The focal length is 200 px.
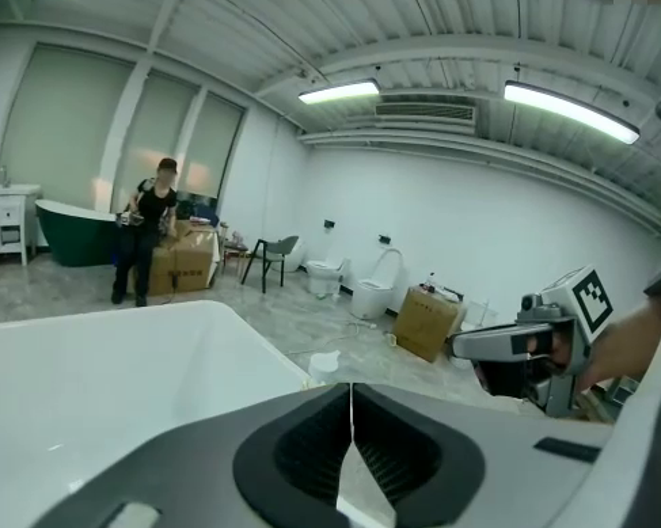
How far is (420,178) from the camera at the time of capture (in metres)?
2.795

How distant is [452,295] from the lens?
2210 mm

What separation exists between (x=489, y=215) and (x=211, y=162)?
4.156 meters

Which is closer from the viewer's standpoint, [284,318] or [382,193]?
[284,318]

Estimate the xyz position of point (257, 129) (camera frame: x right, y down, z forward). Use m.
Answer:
(-1.275, -2.326, 3.188)

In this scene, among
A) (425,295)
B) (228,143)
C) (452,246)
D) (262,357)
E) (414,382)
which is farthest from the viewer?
(228,143)

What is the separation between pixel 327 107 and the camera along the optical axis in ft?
9.601

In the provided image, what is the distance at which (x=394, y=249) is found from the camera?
9.166 ft

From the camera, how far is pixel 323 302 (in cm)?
274.0

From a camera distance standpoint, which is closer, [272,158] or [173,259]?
[173,259]

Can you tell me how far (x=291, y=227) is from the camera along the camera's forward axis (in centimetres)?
428.4

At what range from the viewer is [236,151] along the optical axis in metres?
3.092

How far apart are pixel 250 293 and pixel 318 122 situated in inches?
126.33

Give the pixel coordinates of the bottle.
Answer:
[323,365]

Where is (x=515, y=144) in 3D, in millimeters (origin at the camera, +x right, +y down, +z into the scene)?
(2395, -1671, 1953)

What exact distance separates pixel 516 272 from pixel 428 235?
4.120 feet

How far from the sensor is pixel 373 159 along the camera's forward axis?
10.690 ft

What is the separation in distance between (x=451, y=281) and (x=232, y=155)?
3.856 metres
